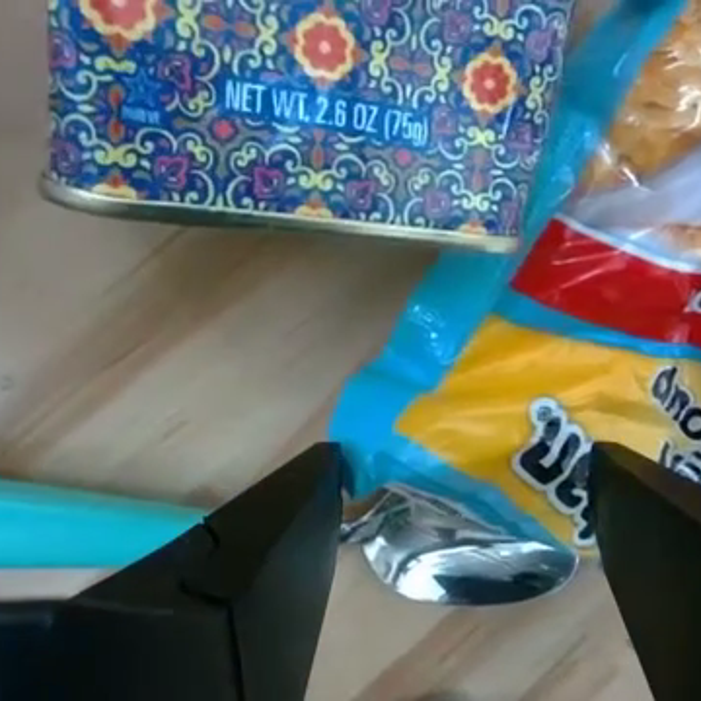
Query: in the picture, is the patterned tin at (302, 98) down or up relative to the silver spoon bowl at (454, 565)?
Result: up
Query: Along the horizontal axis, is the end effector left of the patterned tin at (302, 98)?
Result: nope
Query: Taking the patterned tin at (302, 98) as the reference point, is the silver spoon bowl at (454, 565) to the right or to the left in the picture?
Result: right
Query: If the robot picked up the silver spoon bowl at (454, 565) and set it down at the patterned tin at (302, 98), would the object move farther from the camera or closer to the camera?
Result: closer
